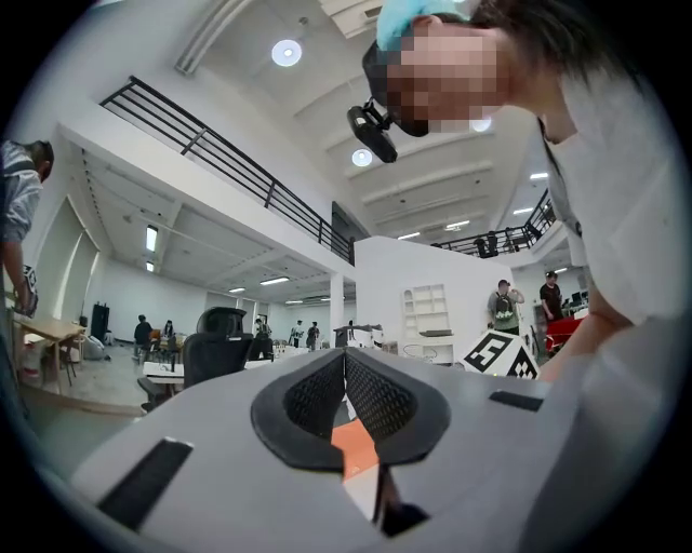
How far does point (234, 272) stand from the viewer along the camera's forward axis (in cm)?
384.3

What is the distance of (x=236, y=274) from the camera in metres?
4.009

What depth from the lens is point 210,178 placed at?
1466mm

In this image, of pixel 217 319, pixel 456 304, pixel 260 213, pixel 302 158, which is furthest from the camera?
pixel 302 158

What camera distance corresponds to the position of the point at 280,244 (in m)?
2.505

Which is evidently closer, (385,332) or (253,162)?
(253,162)

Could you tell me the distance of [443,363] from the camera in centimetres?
268.3

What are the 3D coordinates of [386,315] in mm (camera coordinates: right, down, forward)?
(972, 1017, 3615)

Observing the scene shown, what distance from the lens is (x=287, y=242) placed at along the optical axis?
8.462ft

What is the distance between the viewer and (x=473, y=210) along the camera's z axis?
5.227 meters

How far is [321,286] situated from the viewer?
546.4 centimetres

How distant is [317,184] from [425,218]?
174.97 inches

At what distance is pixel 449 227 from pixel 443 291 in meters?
3.914

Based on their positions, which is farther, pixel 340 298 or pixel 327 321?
pixel 327 321

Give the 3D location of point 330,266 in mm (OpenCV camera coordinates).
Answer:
(-307, -125, 3548)

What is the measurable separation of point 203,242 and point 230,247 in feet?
1.794

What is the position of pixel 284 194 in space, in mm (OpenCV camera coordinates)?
(-1161, -1510, 2913)

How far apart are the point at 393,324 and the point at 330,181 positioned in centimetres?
411.4

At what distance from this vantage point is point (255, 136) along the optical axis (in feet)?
7.306

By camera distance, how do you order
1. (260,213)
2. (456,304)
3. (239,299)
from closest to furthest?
1. (260,213)
2. (456,304)
3. (239,299)

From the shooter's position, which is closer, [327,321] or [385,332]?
[385,332]

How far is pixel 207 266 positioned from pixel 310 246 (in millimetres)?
3000

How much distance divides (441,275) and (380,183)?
3675mm
